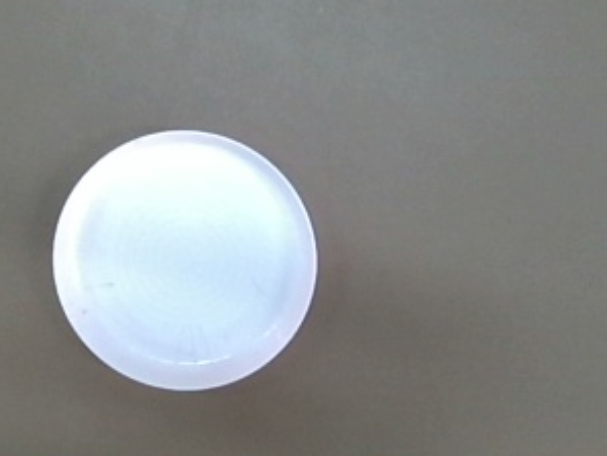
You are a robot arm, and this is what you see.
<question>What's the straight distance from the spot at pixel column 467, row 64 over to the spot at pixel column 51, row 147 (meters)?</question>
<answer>0.293 m</answer>
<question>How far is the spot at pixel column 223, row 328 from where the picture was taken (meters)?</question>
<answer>0.564 m</answer>
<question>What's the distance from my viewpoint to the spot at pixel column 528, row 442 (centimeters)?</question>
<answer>59.6 cm</answer>
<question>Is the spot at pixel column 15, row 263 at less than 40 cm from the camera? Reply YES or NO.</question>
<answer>NO</answer>
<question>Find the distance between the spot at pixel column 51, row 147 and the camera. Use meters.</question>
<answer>0.547 m</answer>
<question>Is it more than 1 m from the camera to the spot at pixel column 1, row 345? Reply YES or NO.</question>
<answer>NO</answer>
